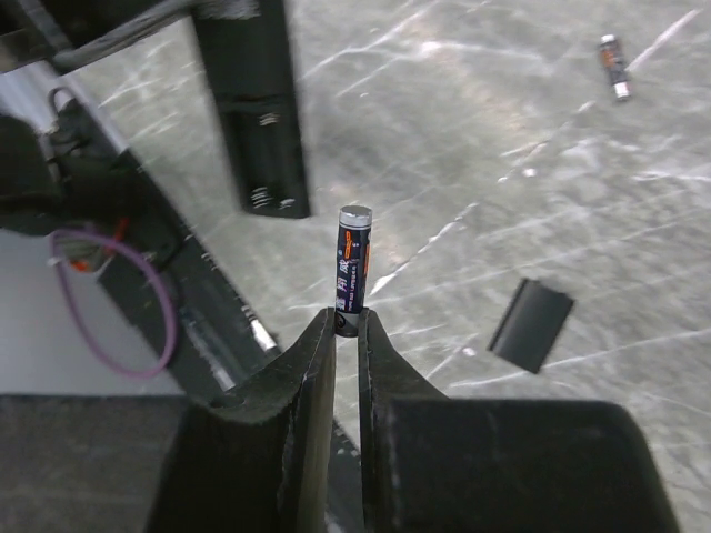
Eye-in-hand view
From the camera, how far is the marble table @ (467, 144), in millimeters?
327 mm

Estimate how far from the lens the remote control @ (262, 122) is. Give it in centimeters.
17.8 cm

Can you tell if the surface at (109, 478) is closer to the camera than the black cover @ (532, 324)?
yes

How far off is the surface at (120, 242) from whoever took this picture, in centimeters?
43.5 cm

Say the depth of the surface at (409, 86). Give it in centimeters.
33.8 cm

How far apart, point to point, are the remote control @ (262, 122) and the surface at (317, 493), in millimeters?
145 mm

